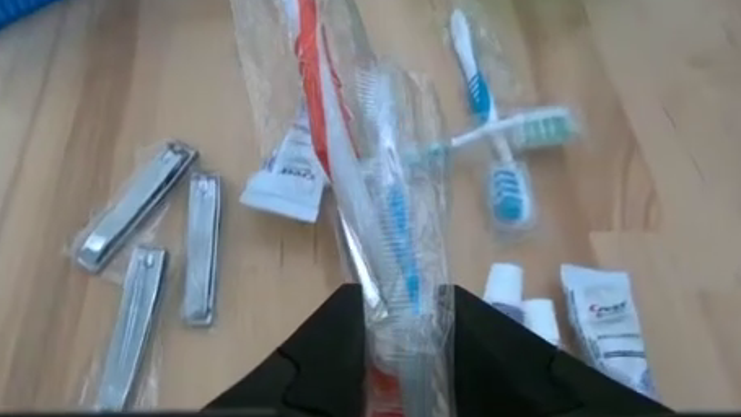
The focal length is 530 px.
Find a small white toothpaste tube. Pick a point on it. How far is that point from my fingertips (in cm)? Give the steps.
Where the fingertips would meet: pixel (403, 313), depth ≈ 11.0 cm
Small white toothpaste tube: pixel (601, 305), depth ≈ 24.1 cm
Ahead = object depth - fingertip depth = 24.1 - 11.0 = 13.1 cm
Right of the fingertips ≈ 10.3 cm
Down from the fingertips ≈ 1.9 cm
Distance = sqrt(ahead^2 + right^2 + down^2) = sqrt(13.1^2 + 10.3^2 + 1.9^2) = 16.8 cm
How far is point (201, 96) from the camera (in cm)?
30.6
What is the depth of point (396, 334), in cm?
9.5
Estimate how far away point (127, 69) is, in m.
0.314
